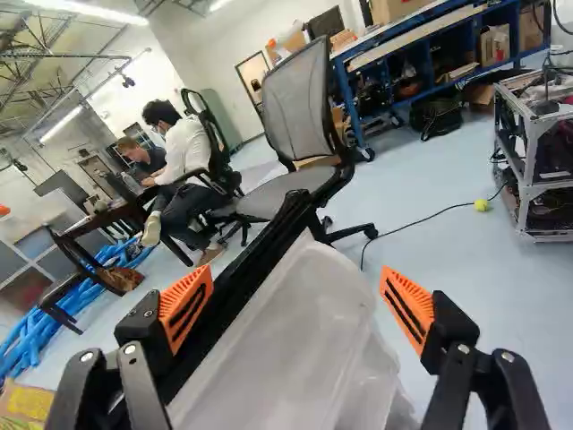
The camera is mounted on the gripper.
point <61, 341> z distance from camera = 1.99 m
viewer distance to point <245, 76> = 5.94 m
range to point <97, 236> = 3.10 m
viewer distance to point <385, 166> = 2.01 m
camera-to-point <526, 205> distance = 0.78 m
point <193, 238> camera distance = 1.87 m
